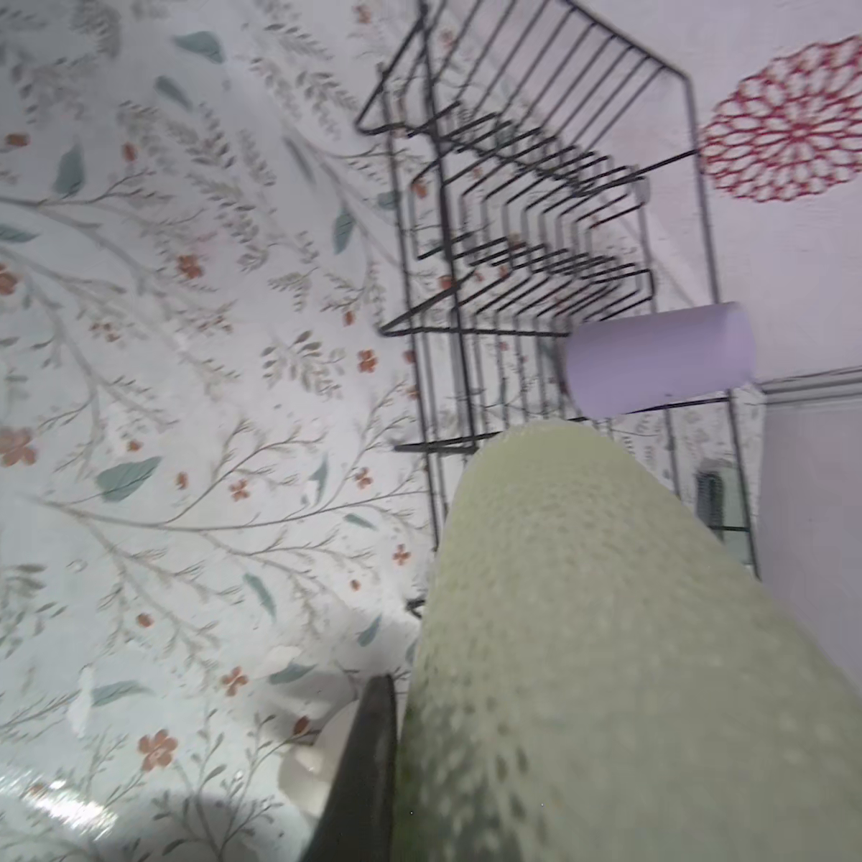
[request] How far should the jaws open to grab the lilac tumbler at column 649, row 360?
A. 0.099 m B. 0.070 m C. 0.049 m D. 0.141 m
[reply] B
